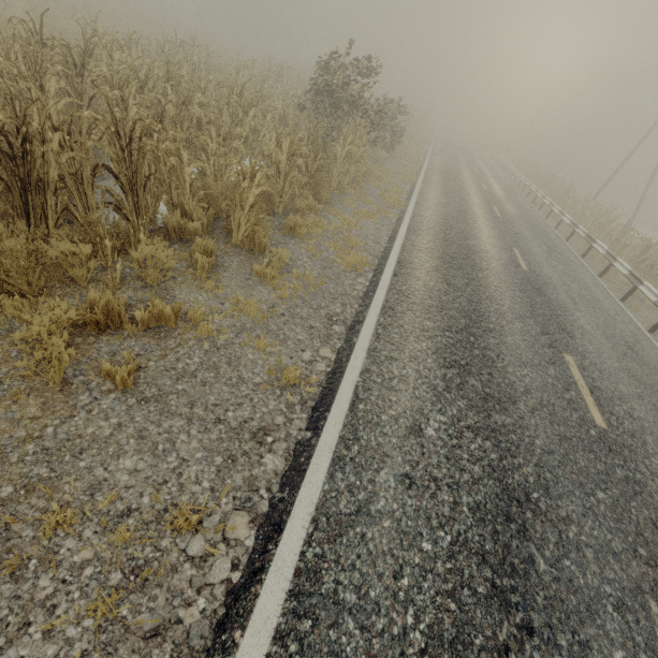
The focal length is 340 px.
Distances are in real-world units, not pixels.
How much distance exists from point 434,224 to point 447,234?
0.62 meters

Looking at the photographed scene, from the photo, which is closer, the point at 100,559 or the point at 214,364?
the point at 100,559

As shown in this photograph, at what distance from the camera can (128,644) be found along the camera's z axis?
2.09 m

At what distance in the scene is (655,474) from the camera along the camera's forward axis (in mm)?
4454

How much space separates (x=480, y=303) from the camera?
6.87 meters

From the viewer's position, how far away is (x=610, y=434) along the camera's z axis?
481 cm

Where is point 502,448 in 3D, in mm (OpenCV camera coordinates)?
(2014, 1373, 3959)

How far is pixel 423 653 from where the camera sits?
2.31 m

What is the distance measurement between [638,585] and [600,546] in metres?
0.36

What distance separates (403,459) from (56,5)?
1123 inches

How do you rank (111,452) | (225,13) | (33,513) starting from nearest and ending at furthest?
1. (33,513)
2. (111,452)
3. (225,13)

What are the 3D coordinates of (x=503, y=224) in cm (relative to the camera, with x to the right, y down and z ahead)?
(684, -408, 1323)

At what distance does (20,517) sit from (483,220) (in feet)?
46.0

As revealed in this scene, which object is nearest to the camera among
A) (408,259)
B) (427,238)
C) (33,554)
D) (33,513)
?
(33,554)

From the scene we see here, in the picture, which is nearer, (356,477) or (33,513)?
(33,513)

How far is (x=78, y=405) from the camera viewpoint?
10.0ft

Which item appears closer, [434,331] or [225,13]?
[434,331]

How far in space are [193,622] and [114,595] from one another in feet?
1.68

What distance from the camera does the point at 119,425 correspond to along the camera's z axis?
303 centimetres

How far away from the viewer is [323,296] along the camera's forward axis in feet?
18.5

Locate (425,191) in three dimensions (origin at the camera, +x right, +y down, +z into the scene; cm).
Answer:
(390, -555, 1368)
